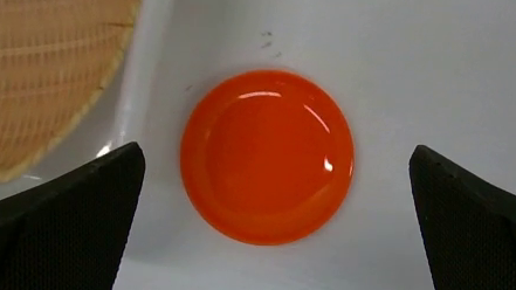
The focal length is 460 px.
Operator: So how far away from us is the woven dish in this picture in m? Just the number.
Robot: 0.388
Operator: Does the small orange plate have a width larger than 0.4 m? (Y/N)
Robot: N
Operator: What depth would a depth sensor at the camera report for the small orange plate in m? Just the number.
Robot: 0.409
Operator: Find the real distance, not the image one, between the small orange plate near <266, 159> and the woven dish near <23, 4>. Give it in m. Just the number.
Robot: 0.247
